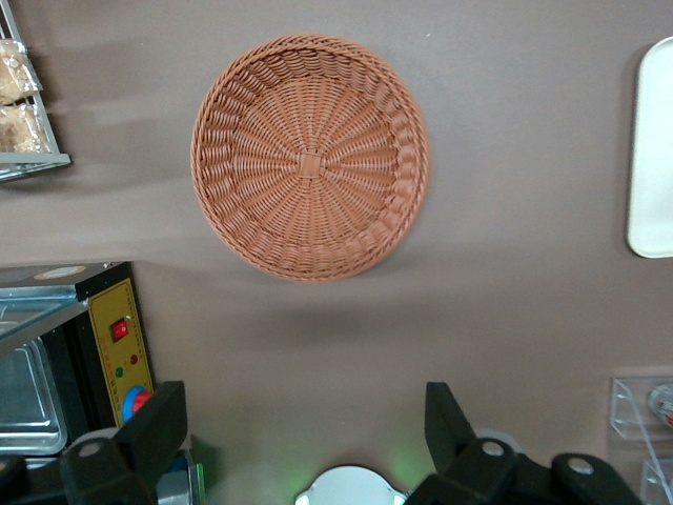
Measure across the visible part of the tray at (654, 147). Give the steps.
Actual size ≈ 25.5 cm
Edges: (649, 49), (649, 258)
Size in the image = 258 - 49 = 209 px
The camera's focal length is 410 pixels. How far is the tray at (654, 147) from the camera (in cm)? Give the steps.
Distance from the camera = focal length × actual size / size in the image = 410 × 25.5 / 209 = 50.0 cm
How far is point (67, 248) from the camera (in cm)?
60.6
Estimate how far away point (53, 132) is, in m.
0.563
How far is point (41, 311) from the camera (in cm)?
44.6
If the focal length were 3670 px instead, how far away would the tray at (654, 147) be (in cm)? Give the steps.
Distance from the camera = focal length × actual size / size in the image = 3670 × 25.5 / 209 = 447.8 cm
